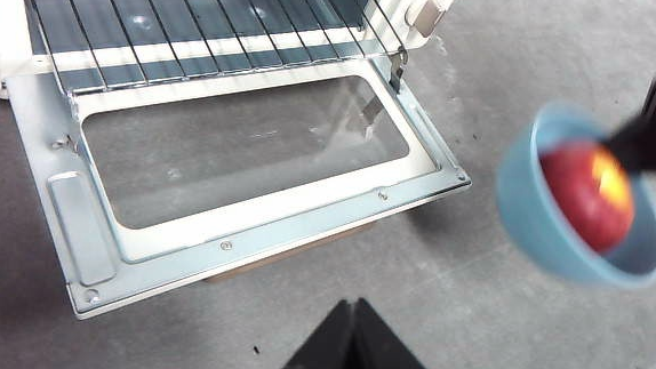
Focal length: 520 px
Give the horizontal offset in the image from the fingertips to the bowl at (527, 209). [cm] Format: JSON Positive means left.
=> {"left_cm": -10.9}
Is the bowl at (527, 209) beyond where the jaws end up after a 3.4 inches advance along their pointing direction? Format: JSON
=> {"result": true}
